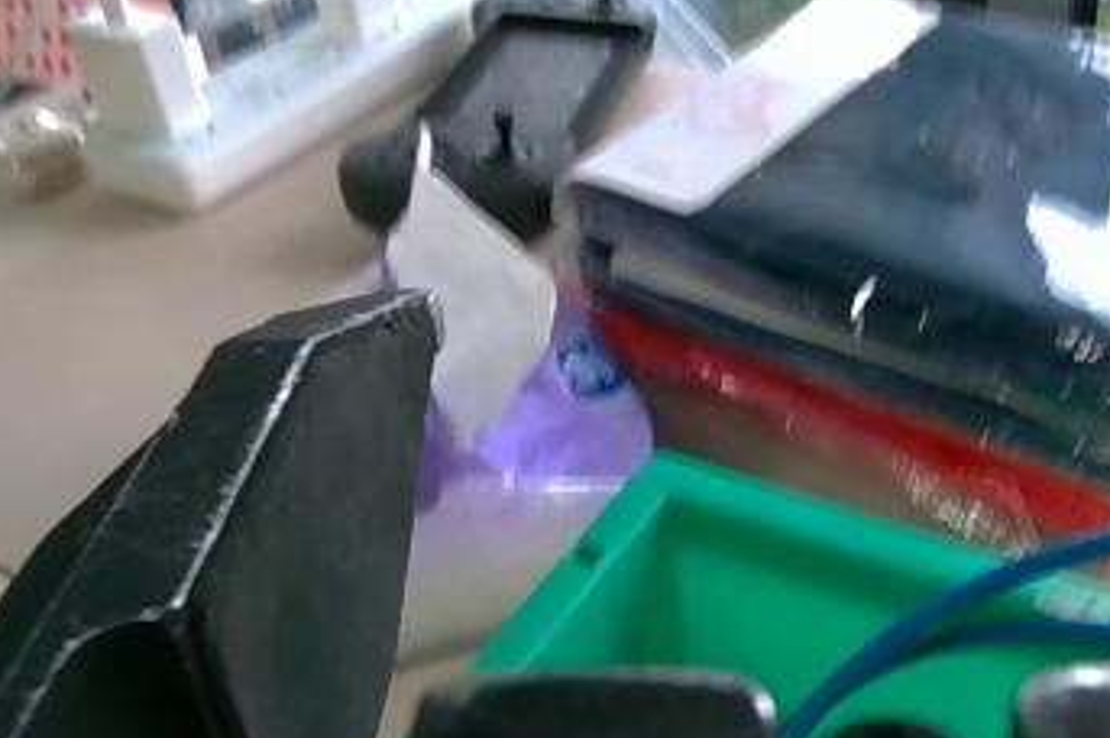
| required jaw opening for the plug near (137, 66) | 0.06 m |
